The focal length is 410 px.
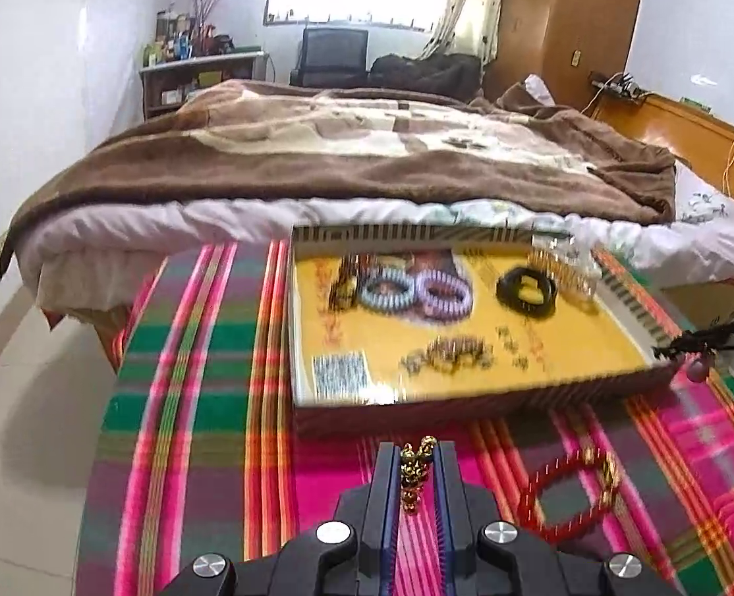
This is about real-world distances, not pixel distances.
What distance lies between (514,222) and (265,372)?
525 millimetres

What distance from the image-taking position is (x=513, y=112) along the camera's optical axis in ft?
5.652

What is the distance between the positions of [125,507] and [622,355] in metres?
0.408

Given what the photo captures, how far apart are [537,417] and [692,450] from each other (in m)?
0.144

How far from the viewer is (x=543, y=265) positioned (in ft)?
1.329

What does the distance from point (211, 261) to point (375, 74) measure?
2.307 m

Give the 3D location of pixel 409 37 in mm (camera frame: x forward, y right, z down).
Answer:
(2321, 220, -1770)

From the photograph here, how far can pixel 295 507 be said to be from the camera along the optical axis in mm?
199

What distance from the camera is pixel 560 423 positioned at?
254 mm

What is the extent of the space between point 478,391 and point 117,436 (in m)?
0.238

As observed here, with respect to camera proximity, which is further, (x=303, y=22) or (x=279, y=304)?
(x=303, y=22)

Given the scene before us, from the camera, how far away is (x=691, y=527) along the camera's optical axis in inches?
6.85

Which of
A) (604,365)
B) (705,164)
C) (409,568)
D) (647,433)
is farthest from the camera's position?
(705,164)

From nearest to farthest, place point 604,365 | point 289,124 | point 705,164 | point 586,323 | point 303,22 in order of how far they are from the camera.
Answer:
point 604,365, point 586,323, point 289,124, point 705,164, point 303,22

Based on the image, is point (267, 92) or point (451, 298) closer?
point (451, 298)

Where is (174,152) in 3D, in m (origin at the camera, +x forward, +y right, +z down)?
(0.715, -0.390, -0.299)

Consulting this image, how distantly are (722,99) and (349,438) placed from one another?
2029mm

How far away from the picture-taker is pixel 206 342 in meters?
0.302

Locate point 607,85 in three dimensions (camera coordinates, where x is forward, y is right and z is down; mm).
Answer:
(1654, 1205, -1183)

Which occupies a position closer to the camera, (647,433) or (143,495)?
(143,495)

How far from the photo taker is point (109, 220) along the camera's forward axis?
1.779 ft

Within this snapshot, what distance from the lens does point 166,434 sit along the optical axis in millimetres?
231

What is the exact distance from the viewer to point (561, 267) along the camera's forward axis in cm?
38.3
